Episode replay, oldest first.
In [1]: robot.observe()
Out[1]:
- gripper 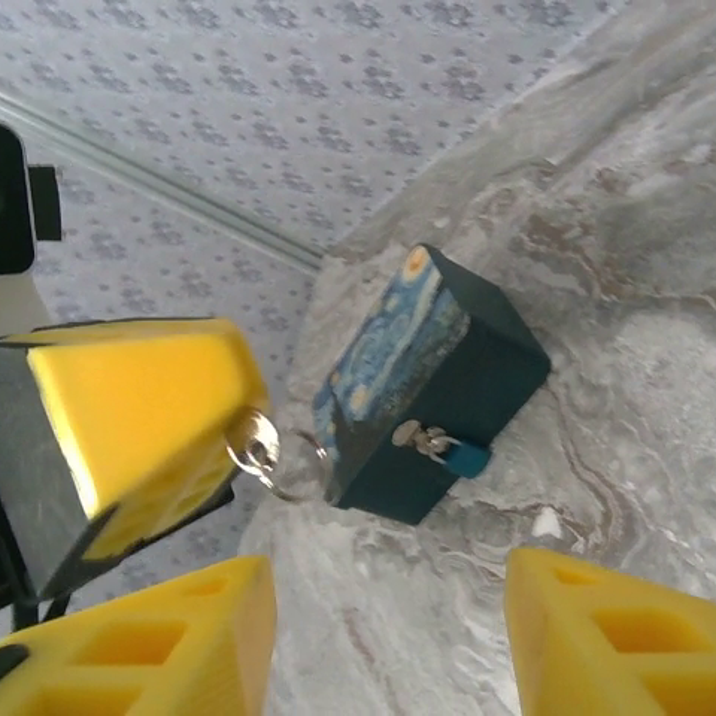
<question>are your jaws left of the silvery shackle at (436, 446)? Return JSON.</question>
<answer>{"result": true}</answer>
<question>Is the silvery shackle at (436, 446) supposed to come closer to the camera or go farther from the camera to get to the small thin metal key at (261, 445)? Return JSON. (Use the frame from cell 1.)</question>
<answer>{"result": "closer"}</answer>
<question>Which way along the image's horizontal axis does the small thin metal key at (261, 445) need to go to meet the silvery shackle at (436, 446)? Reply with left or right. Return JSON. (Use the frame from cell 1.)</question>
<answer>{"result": "right"}</answer>
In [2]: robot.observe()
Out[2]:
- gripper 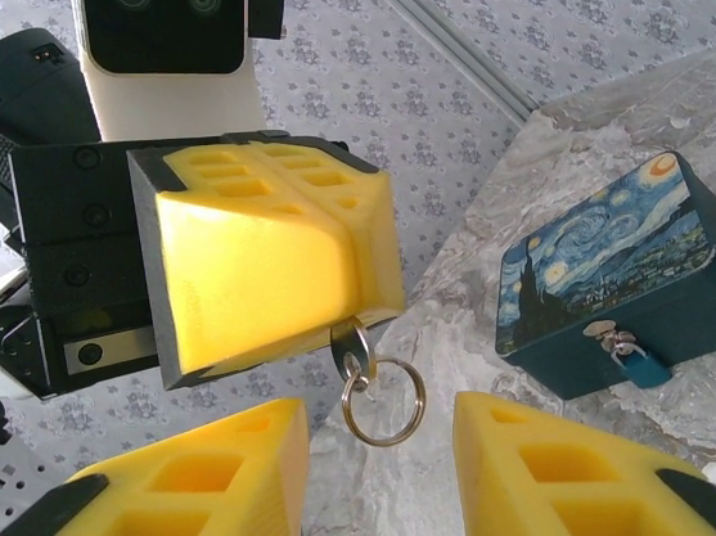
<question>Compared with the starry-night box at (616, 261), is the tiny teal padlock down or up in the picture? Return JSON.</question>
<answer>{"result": "down"}</answer>
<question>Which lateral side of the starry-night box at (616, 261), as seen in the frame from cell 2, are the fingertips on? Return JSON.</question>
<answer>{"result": "left"}</answer>
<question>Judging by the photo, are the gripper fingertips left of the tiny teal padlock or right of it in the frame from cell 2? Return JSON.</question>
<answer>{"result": "left"}</answer>
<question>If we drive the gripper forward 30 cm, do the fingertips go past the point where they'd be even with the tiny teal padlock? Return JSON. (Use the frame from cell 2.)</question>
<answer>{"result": true}</answer>
